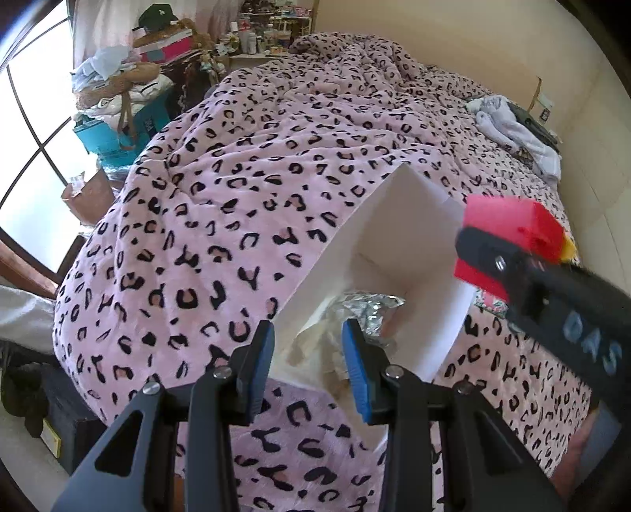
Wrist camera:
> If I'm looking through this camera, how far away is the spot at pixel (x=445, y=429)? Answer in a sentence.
Along the camera's viewing axis, the spot at pixel (x=445, y=429) is 5.9 cm out.
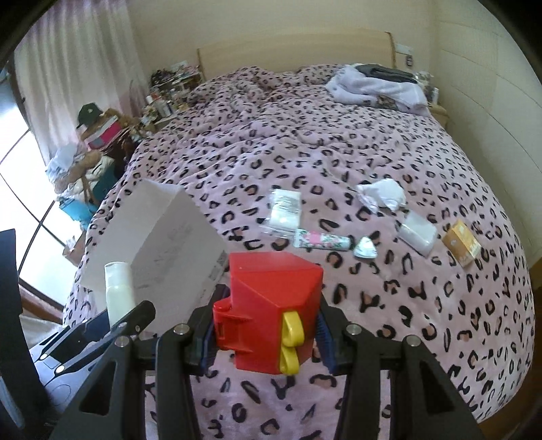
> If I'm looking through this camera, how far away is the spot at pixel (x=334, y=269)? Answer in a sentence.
Along the camera's viewing axis, the spot at pixel (x=334, y=269) is 35.2 cm out.
